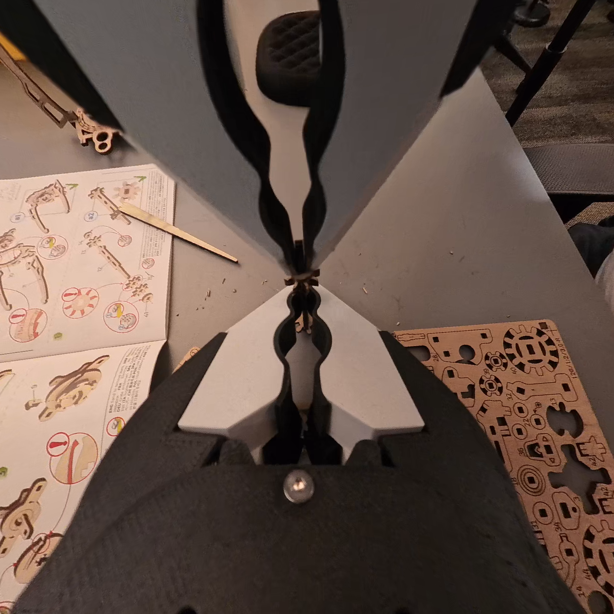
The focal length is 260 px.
Is the camera more than 4 inches away from the spot at (x=92, y=159)?
Answer:
Yep.
How much distance separates the camera from the spot at (x=520, y=400)? A rough figure will do. Write numbers in words.
Answer:
Six inches.
Estimate depth: the spot at (x=597, y=100). A rough figure will do. Write numbers in words.
Answer:
Fifty inches.
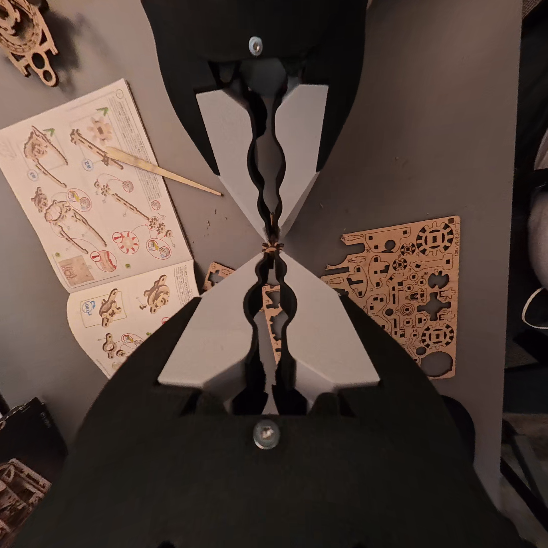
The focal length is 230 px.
Is the camera more than 20 inches away from the spot at (x=540, y=41)?
Answer:
Nope.
How much distance separates the camera from the spot at (x=543, y=209)? A rough figure will do. Write numbers in words.
Answer:
Eleven inches.
Estimate depth: the spot at (x=488, y=114). A rough figure will do. Write numbers in words.
Answer:
Seven inches.
